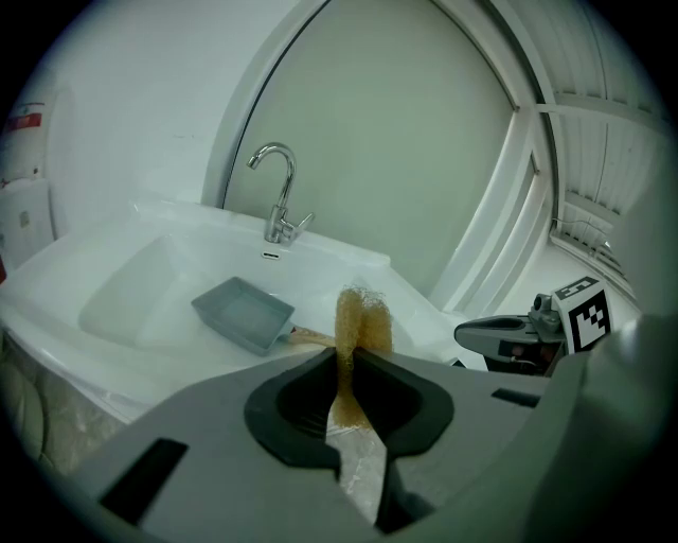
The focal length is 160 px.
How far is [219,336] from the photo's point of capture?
0.276m

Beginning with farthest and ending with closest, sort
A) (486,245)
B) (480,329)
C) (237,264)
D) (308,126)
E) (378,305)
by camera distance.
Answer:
(486,245)
(308,126)
(237,264)
(480,329)
(378,305)

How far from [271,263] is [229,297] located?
15.0 centimetres

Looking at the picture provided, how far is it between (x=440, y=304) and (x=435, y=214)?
0.776 meters

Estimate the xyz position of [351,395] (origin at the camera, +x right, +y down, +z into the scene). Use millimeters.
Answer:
(8, 85, 94)

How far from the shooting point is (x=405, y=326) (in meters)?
0.393

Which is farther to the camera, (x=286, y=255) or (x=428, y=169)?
(x=428, y=169)

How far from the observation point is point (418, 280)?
117.1 centimetres

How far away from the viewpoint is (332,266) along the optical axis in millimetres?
525

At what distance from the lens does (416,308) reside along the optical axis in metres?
0.495

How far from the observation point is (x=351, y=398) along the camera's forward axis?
93 mm

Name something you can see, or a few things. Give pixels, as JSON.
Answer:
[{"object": "yellow mesh scourer", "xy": [364, 322]}]

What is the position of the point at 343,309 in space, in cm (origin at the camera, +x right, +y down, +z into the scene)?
(0.3, 2.7, 11.0)

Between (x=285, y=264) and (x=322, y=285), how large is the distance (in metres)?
0.145

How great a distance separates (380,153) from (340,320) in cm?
79.4

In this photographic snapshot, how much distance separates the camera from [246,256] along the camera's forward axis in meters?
0.409

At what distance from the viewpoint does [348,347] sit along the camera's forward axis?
0.100 meters

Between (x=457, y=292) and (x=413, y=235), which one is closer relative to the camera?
(x=413, y=235)
